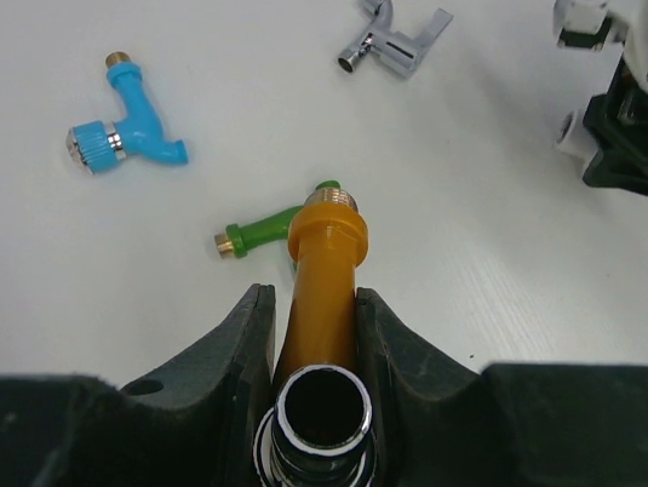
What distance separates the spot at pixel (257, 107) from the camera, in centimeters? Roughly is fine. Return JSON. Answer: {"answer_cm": 40}
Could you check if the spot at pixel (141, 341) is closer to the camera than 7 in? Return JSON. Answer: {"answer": false}
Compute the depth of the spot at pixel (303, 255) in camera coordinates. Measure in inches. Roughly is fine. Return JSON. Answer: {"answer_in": 6}
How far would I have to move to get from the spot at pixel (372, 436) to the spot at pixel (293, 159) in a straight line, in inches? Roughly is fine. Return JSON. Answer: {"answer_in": 12}
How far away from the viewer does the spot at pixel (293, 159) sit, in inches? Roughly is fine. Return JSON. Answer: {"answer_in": 15}
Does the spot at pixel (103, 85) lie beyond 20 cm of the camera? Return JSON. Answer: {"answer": true}
